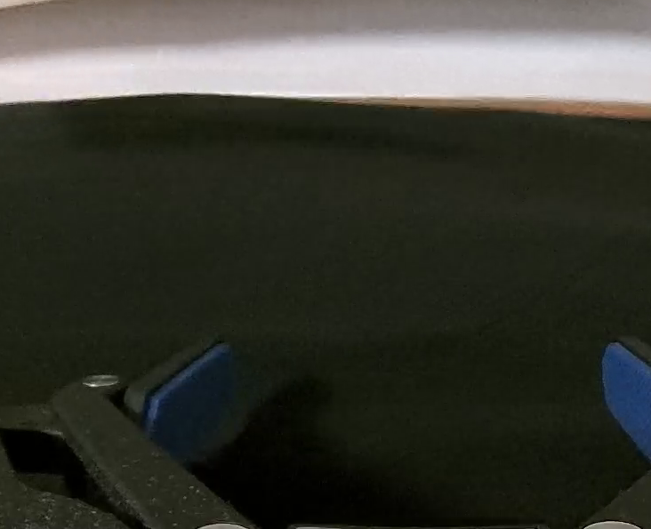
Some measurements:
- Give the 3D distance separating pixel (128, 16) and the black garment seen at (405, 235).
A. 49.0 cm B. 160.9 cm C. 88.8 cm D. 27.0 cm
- D
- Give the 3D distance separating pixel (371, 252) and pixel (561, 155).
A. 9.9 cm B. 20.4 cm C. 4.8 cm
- A
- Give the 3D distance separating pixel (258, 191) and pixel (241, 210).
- 1.3 cm
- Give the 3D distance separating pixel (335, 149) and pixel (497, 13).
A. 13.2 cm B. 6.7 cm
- A
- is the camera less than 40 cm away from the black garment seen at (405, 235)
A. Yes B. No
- A
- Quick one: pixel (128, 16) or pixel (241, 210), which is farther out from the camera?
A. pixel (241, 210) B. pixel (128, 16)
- B
